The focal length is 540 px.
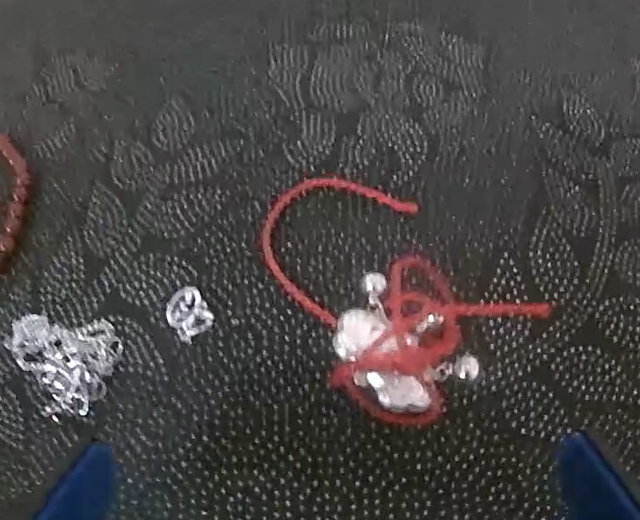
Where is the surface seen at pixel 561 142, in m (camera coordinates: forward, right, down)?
(0.187, 0.091, -0.046)

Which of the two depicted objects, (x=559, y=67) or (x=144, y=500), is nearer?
(x=144, y=500)

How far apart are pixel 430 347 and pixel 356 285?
3.5cm

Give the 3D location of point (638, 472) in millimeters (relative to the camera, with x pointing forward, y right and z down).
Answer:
(125, 91, 60)

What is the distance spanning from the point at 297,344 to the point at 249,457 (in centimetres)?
3.5

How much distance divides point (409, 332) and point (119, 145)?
0.134 m

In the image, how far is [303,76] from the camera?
0.209 metres

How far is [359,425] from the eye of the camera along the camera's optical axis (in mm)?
140

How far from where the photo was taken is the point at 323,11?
233mm

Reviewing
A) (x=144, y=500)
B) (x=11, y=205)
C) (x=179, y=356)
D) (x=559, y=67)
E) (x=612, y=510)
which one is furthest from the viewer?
(x=559, y=67)

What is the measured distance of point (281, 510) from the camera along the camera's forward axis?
0.425 ft

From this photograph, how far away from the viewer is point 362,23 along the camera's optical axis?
8.93 inches

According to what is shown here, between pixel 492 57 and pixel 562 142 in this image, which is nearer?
pixel 562 142

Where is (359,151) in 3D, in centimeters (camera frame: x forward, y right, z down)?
(18.7, 1.4, -3.8)

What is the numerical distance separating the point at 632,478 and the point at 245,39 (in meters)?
0.220

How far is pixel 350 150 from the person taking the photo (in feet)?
0.614

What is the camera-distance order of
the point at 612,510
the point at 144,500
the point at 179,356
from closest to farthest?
the point at 612,510, the point at 144,500, the point at 179,356

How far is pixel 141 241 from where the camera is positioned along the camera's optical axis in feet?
0.570

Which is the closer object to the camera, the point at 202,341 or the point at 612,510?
the point at 612,510

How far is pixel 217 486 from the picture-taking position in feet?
0.438

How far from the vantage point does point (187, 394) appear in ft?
0.481

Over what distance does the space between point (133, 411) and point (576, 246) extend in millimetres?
148

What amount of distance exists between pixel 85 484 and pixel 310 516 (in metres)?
0.060
